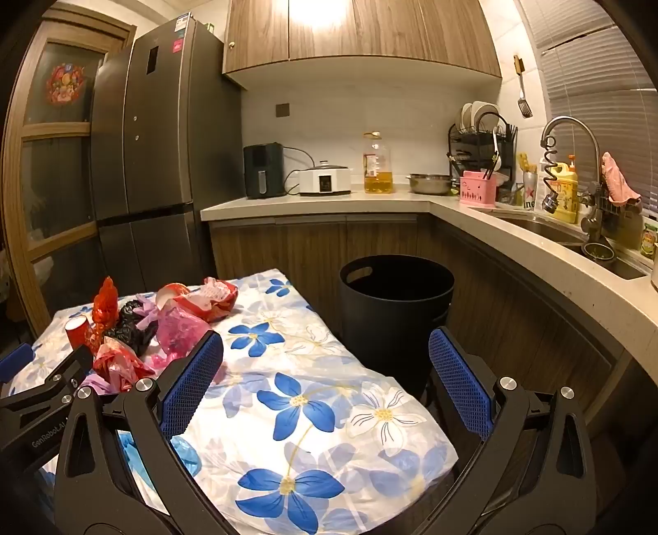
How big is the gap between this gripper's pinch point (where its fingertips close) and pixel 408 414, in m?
0.215

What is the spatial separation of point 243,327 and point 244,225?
0.691 meters

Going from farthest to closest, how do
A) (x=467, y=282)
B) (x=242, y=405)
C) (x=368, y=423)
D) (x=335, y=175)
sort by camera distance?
(x=335, y=175) → (x=467, y=282) → (x=242, y=405) → (x=368, y=423)

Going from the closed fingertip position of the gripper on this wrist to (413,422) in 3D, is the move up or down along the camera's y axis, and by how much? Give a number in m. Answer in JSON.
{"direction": "down", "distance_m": 0.152}

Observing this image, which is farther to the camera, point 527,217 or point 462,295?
point 527,217

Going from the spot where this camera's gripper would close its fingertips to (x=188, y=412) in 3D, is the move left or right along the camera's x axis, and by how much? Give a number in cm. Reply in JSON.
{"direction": "left", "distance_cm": 5.2}

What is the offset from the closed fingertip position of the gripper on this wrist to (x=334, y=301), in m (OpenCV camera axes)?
(0.036, 0.141, 0.993)

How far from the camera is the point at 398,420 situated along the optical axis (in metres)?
0.244

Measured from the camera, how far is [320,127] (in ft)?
4.474

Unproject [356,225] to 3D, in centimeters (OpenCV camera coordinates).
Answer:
(12.4, -14.6, 99.9)

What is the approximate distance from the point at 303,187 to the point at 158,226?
2.400 ft

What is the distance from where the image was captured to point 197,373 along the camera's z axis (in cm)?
8.2

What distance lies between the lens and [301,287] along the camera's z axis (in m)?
1.107

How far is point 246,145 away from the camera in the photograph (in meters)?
1.421

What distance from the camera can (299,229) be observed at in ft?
3.351

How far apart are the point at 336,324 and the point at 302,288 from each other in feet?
0.799

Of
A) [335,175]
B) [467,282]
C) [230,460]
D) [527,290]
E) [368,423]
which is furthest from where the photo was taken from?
[335,175]

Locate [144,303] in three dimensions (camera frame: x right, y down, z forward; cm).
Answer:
(-36.4, 8.2, 40.1)

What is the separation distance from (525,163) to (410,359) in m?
1.035

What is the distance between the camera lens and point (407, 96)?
125.0 cm

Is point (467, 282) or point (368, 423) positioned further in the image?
point (467, 282)

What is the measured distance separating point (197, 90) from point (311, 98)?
2.378 ft

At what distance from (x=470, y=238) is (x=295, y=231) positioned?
67.1 cm

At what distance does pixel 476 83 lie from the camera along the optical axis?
101.6cm

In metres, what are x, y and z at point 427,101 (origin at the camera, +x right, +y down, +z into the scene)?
(0.635, -1.005, 1.247)

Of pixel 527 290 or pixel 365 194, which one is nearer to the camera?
pixel 527 290

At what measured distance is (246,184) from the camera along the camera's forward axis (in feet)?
4.167
